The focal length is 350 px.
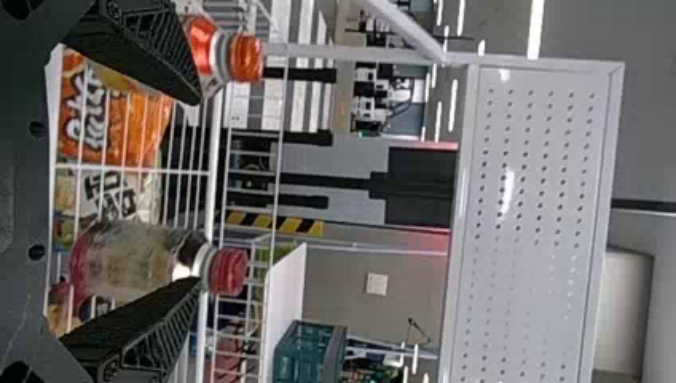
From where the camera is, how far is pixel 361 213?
2.187 metres

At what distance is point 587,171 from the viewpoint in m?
0.439

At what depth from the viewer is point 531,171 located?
0.445m

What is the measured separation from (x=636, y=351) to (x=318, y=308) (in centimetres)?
185.6

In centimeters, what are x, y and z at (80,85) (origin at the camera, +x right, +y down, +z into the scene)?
(-33.8, -13.7, 44.8)

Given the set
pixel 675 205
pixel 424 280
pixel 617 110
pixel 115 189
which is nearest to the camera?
pixel 617 110

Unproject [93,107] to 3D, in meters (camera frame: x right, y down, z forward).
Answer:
(-0.325, -0.109, 0.453)

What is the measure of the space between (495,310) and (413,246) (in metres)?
1.720

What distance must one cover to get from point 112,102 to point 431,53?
42.2cm

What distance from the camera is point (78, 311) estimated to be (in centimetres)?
46.8

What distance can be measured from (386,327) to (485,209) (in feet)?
6.217

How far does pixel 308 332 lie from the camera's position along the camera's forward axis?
60.07 inches

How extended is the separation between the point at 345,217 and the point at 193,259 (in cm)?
193.9

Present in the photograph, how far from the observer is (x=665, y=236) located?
1887 mm

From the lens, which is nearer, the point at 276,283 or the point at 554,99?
the point at 554,99

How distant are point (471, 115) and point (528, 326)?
11.34 inches

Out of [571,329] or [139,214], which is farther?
[139,214]

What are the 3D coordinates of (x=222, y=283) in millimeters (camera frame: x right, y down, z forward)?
(-94, 76, 280)

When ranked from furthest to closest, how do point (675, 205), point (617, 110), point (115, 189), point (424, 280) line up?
point (424, 280) → point (675, 205) → point (115, 189) → point (617, 110)

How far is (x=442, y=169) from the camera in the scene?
145.0 centimetres

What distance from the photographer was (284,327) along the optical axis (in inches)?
56.66

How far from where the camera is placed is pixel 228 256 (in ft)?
0.948

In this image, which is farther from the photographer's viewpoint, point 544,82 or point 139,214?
point 139,214
